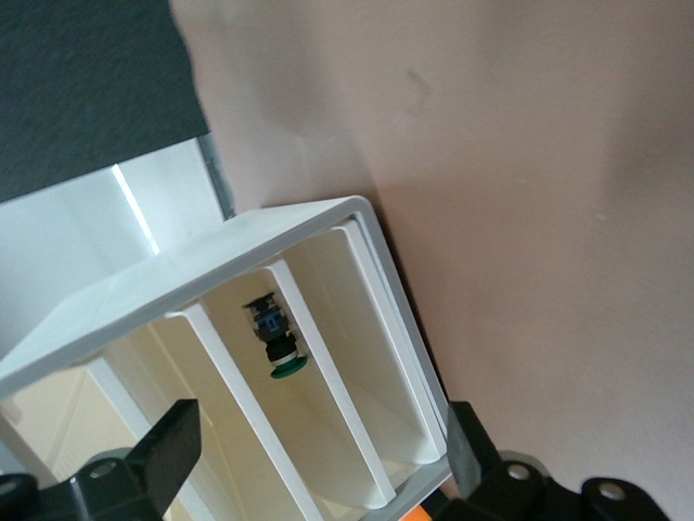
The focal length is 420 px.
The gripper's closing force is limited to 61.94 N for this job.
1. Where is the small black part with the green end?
In a compartment of the white container
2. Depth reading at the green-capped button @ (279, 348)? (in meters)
0.402 metres.
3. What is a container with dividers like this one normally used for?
Sorting and storing small items
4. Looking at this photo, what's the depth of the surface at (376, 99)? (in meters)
0.281 metres.
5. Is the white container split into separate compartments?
Yes, dividers split it into several compartments.
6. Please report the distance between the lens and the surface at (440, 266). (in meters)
0.306 metres.
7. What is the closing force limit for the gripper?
61.94 N
